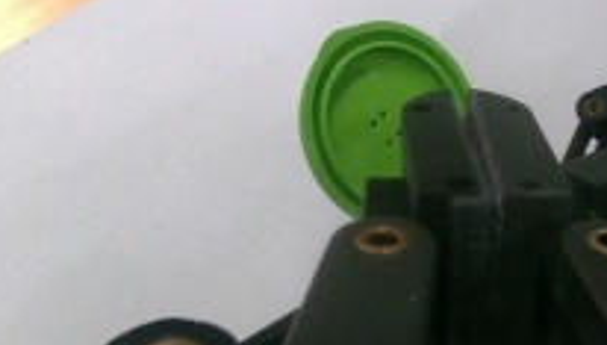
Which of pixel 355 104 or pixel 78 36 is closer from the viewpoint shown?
pixel 355 104

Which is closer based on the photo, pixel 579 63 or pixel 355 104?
pixel 355 104

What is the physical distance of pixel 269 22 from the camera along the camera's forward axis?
0.993ft

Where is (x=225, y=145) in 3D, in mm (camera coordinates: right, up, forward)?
(-29, 10, 264)

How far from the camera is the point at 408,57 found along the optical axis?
12.6 centimetres

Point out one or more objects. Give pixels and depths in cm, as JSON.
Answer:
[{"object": "green flip lid", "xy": [375, 119], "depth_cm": 12.4}]

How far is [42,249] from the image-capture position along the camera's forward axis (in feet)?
0.80

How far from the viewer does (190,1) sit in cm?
31.1

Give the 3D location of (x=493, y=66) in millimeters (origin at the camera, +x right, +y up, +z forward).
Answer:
(86, 48, 282)

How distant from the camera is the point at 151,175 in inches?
10.17

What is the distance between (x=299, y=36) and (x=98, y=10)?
0.295 ft

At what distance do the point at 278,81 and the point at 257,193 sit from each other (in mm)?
57

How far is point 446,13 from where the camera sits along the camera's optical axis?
30.2cm

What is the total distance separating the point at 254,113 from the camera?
0.27m

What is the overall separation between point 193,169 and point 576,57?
0.18 meters

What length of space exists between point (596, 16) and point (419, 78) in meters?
0.22

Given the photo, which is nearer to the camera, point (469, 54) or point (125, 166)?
point (125, 166)

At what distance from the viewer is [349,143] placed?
12.1 cm
